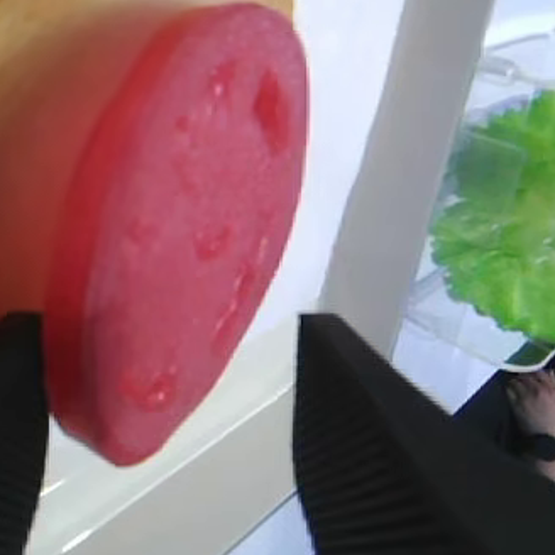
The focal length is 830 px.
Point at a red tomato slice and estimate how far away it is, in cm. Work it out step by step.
Pixel: (186, 181)
Edges: (93, 446), (253, 5)
Size in the image = sqrt((253 - 93)^2 + (446 - 5)^2) = 469 px
True size ≈ 7.2 cm
Depth = focal length * true size / size in the image = 830 * 7.2 / 469 = 12.7 cm
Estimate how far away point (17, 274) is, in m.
0.12
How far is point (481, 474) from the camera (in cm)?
7.6
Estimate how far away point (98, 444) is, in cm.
12.6
